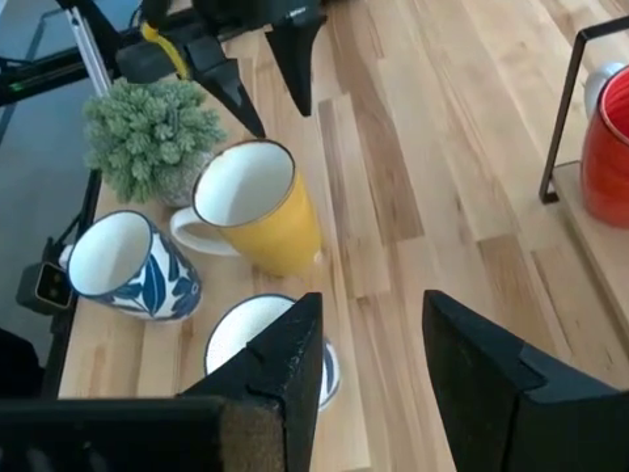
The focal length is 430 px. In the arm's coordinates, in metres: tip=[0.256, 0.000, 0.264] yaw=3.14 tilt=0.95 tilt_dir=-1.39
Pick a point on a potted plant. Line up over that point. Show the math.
Potted plant: pixel (151, 131)
Going straight down, the gripper lands at: (435, 442)
Gap right in the image ≈ -0.242 m
Gap up in the image ≈ 0.279 m
Image right, in the arm's axes = (cos(yaw), sin(yaw)) = (cos(3.14), sin(3.14)) = (-1.000, 0.002)
Image up, in the arm's axes = (-sin(yaw), cos(yaw)) = (-0.002, -1.000)
Move = gap right * image right + gap up * image up = -0.242 * (-1.000, 0.002) + 0.279 * (-0.002, -1.000) = (0.241, -0.279) m
Target = tip + move = (0.256, 0.000) + (0.241, -0.279) = (0.497, -0.279) m
Distance to move = sqrt(0.241^2 + (-0.279)^2) = 0.369 m
Lined up already (within 0.02 m)? 0.369 >= 0.02, so no
